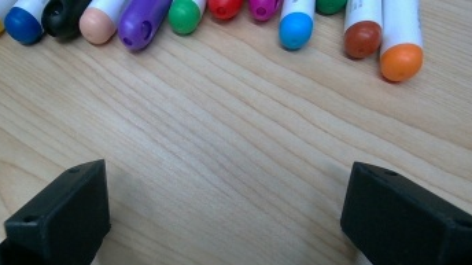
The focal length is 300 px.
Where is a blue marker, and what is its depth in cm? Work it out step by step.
Pixel: (295, 25)
Endpoints: (280, 21), (312, 26)
Size in pixels = √((312 - 280)² + (26 - 21)²) = 32 px
Real size ≈ 1.4 cm
Depth = focal length × real size / size in pixels = 300 × 1.4 / 32 = 13.1 cm
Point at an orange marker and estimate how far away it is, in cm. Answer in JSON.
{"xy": [401, 51], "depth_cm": 12.1}
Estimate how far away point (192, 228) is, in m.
0.10
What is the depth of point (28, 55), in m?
0.14
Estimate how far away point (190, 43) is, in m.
0.14
